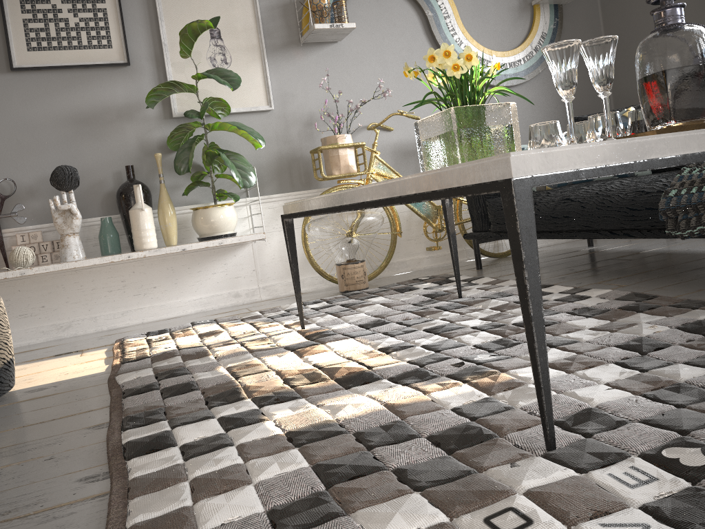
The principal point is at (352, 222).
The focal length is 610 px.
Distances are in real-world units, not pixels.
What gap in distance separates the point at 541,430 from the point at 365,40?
3.16 m

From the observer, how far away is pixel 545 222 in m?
2.79

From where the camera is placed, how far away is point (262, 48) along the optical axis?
357 cm

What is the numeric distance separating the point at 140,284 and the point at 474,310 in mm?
1926

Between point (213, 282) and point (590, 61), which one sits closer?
point (590, 61)

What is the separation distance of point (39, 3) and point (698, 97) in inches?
123

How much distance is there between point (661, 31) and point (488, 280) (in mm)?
1747

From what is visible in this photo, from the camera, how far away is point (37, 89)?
3162 millimetres

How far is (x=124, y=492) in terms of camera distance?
109cm

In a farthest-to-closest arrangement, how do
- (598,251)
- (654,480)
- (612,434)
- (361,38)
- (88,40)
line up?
(361,38), (598,251), (88,40), (612,434), (654,480)

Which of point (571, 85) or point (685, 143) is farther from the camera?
point (571, 85)

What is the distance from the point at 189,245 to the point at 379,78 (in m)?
1.62

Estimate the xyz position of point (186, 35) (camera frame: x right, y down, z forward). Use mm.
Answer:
(-865, -974, 3169)

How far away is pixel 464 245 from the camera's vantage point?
4050 millimetres

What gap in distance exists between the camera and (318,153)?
3440 millimetres

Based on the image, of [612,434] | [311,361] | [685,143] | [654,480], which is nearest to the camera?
[654,480]

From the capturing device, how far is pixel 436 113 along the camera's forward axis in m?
1.68

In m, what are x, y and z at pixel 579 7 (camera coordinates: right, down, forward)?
(1.66, -1.57, 4.46)

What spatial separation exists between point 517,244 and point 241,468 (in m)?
0.62

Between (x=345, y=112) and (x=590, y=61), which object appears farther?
(x=345, y=112)

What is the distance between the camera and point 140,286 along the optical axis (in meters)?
3.32

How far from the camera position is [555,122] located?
143cm

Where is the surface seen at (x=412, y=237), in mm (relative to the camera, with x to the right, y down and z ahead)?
(383, 93, 3914)
